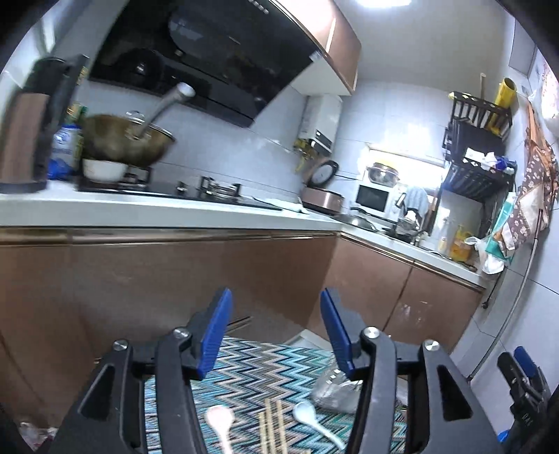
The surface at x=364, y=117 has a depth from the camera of 1.55 m.
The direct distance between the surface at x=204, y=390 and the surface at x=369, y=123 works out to 1.99 m.
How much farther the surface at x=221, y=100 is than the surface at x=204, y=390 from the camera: 0.50 m.
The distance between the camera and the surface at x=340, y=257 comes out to 1.15 m.
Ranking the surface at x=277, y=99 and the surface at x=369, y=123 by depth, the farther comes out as the surface at x=369, y=123.
